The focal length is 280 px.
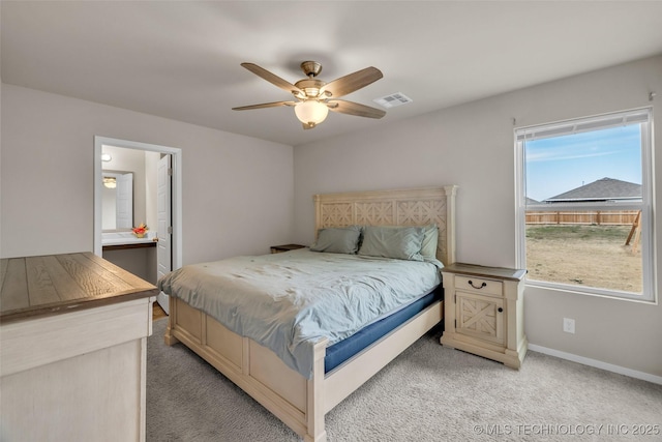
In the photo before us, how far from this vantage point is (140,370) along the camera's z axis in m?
0.98

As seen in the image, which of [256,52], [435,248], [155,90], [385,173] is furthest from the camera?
[385,173]

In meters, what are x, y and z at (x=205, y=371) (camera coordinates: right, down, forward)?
(-1.04, 1.24, 2.34)

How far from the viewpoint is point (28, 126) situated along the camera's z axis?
8.75 ft

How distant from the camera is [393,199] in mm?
3717

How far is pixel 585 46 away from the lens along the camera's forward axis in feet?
6.72

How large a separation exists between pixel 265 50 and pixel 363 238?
235 cm

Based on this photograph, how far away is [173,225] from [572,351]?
451 cm

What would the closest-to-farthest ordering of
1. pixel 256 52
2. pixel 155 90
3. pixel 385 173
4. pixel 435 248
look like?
pixel 256 52 < pixel 155 90 < pixel 435 248 < pixel 385 173

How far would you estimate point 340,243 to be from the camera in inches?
144

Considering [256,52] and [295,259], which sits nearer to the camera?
[256,52]

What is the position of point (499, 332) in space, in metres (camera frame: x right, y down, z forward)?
(1.49, 0.99, 2.49)

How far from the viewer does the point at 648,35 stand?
193cm

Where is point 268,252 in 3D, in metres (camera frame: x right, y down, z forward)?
(-1.06, 0.52, 4.76)

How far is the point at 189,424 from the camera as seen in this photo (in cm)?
176

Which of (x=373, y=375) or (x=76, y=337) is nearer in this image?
(x=76, y=337)

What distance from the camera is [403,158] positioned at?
3666 millimetres

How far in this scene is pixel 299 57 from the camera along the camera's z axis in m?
2.15

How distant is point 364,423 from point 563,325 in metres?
2.08

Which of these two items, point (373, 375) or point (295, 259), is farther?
point (295, 259)

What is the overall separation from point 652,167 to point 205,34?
11.5 ft

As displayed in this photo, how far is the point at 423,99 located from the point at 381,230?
1.52m

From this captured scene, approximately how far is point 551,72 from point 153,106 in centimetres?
393
